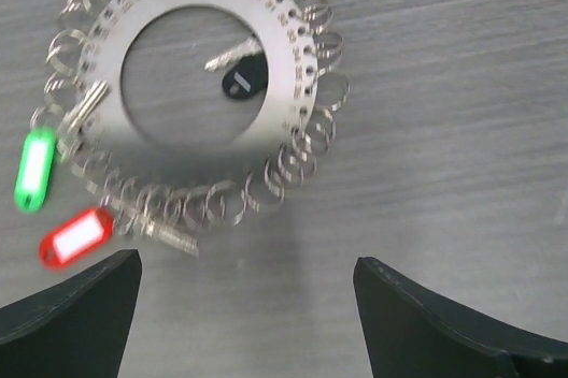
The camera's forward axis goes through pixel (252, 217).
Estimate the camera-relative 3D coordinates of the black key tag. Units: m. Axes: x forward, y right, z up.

(0.236, -0.004, 0.077)

